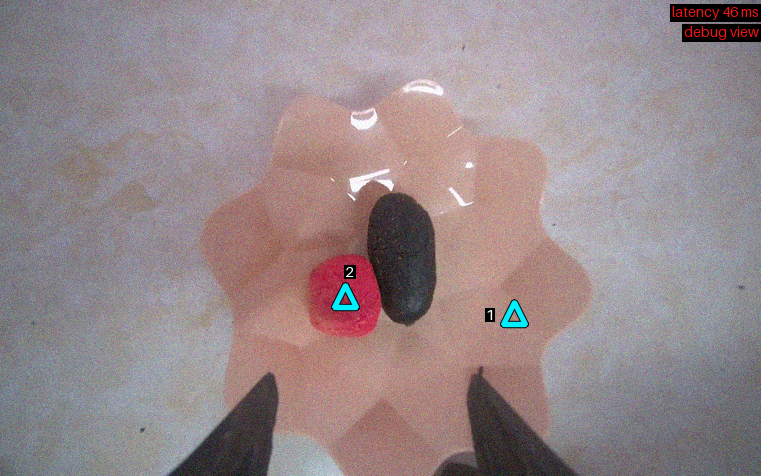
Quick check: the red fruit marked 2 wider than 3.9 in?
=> no
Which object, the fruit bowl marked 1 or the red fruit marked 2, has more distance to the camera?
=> fruit bowl
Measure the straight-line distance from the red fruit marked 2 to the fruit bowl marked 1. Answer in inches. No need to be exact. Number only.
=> 5
